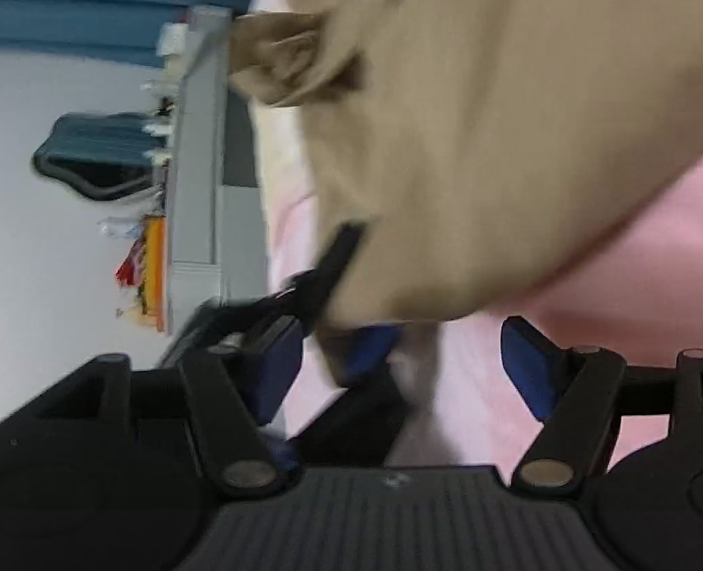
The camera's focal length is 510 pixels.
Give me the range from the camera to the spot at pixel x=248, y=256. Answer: It's 147.2cm away.
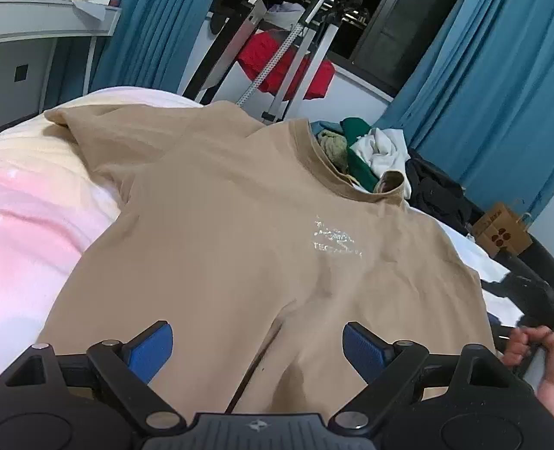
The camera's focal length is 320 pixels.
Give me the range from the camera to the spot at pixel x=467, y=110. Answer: It's 149.1cm away.
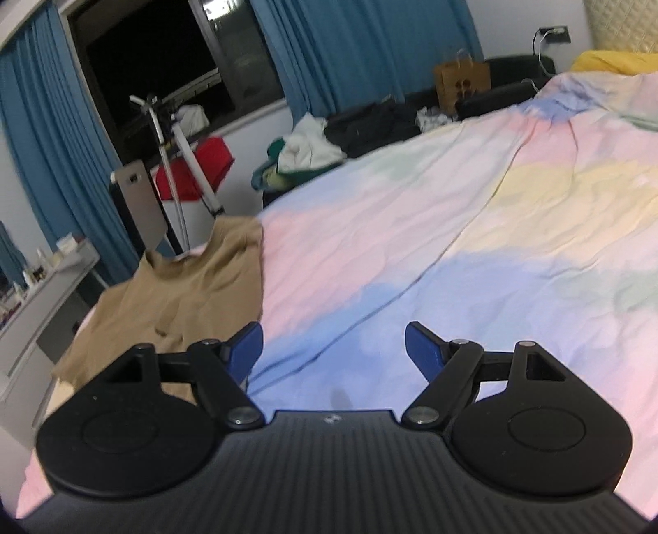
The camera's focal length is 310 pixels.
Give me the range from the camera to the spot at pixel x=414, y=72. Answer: It's 150.6cm away.
